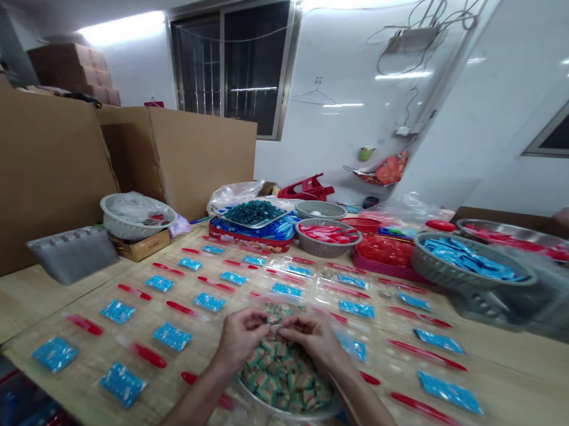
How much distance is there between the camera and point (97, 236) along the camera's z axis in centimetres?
47.8

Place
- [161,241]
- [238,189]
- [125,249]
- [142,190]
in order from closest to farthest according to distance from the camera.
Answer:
[125,249], [161,241], [142,190], [238,189]

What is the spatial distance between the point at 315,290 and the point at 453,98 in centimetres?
179.1

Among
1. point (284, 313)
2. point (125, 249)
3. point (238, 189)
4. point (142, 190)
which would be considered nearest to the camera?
point (284, 313)

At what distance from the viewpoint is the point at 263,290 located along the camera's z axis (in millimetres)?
537

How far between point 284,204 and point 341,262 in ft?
1.32

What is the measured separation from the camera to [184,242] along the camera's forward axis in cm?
70.2

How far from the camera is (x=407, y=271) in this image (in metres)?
0.72

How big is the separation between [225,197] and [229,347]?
27.98 inches

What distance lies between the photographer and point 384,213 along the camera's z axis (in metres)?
1.12

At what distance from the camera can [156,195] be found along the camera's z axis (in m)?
0.68

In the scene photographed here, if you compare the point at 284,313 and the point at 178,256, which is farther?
the point at 178,256

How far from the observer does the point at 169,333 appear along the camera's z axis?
37.5cm

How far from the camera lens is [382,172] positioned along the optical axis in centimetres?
181.1

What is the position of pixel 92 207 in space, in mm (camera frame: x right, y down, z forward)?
(-702, -25, 586)

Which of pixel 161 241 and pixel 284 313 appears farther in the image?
pixel 161 241

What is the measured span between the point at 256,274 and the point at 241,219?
0.863 ft

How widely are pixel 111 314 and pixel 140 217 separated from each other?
1.142 ft

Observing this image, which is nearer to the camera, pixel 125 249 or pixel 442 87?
pixel 125 249

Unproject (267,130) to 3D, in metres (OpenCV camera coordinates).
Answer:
(-0.190, -1.173, 2.067)

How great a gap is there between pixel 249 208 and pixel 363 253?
0.46m

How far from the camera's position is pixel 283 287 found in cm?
56.9

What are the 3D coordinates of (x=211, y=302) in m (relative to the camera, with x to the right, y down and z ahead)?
(-0.185, 0.300, 0.467)
